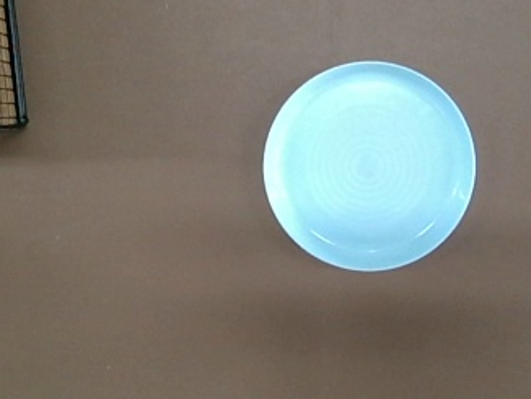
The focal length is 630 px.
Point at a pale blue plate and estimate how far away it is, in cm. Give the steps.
Location: (370, 157)
Edge pixels: (264, 166), (474, 166)
Size in pixels = 474 - 264 = 210 px
Actual size: about 18.4 cm
Distance from the camera = focal length * actual size / size in pixels = 630 * 18.4 / 210 = 55.2 cm
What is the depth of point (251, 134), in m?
0.581
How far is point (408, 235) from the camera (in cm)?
57.2
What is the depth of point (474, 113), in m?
0.555
